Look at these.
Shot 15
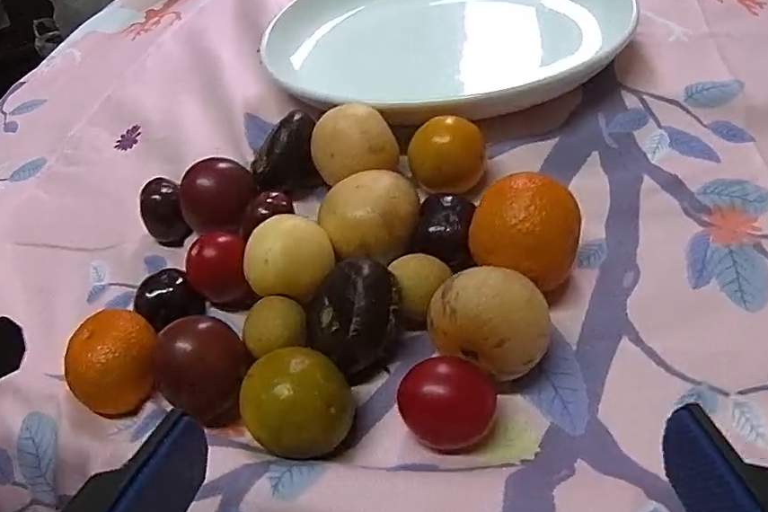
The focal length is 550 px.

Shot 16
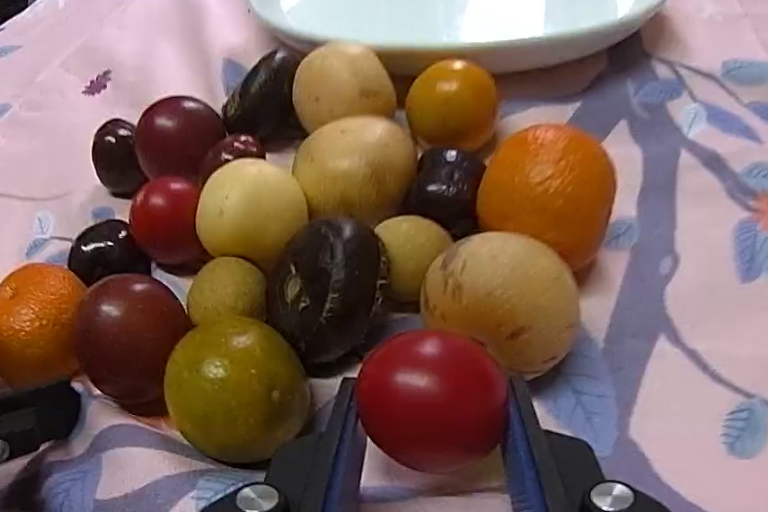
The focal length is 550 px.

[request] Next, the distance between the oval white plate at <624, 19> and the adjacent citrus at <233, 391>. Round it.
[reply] 22 centimeters
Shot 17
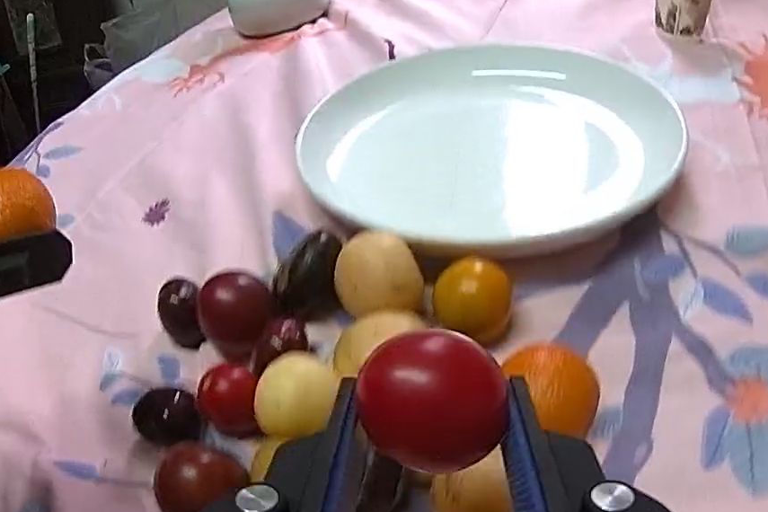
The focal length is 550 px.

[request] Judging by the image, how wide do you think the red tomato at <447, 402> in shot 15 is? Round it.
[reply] 3 centimeters
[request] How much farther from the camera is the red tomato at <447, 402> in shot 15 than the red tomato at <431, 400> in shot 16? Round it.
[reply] 7 centimeters
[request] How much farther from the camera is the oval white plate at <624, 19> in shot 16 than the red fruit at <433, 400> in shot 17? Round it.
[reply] 12 centimeters
